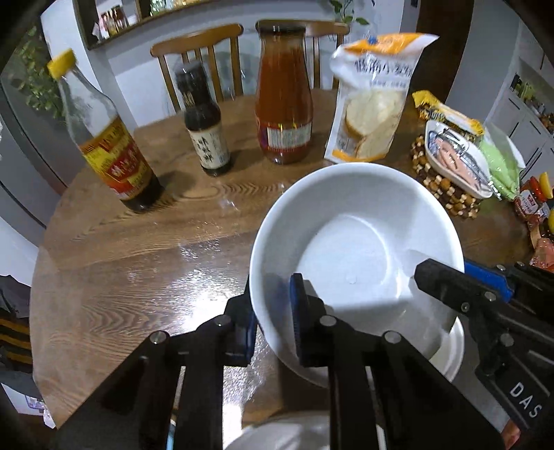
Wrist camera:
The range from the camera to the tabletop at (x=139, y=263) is 22.6cm.
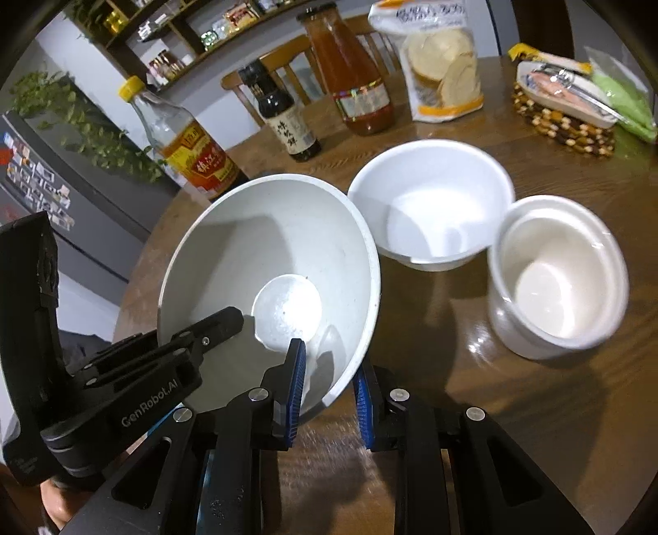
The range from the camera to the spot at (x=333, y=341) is 14.1cm.
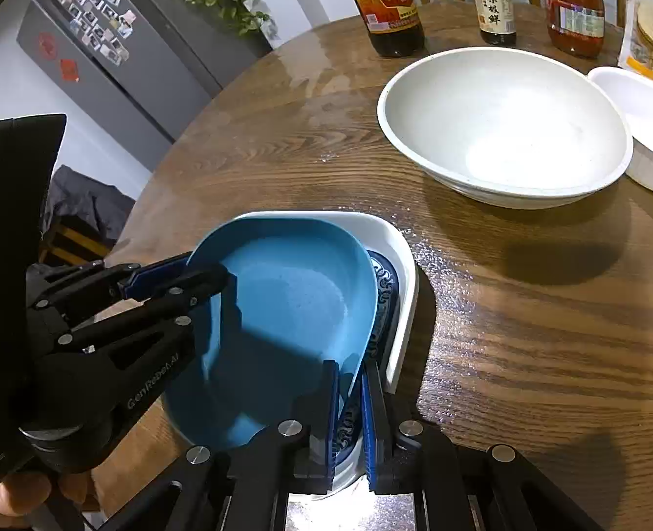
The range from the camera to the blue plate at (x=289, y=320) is 15.8cm.
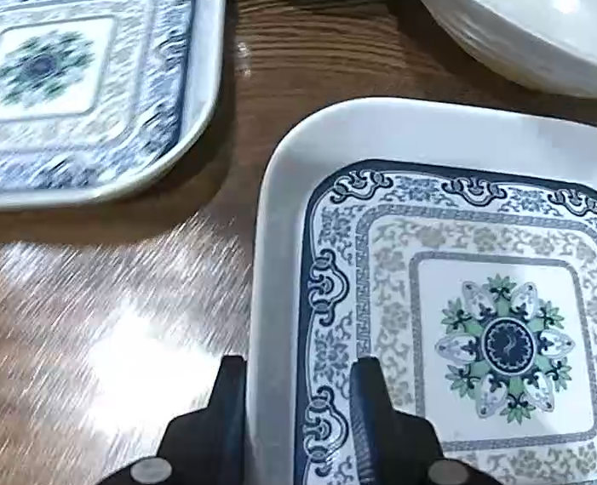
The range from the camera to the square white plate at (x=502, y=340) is 13.7cm.
